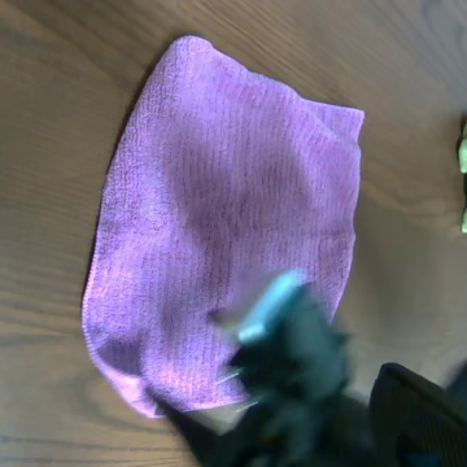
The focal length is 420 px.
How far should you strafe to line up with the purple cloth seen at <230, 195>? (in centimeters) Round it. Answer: Close to 5 cm to the right.
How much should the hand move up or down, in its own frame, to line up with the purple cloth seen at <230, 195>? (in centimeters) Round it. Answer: Move 6 cm down.
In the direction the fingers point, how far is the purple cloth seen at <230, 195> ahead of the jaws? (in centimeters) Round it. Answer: Around 27 cm to go.
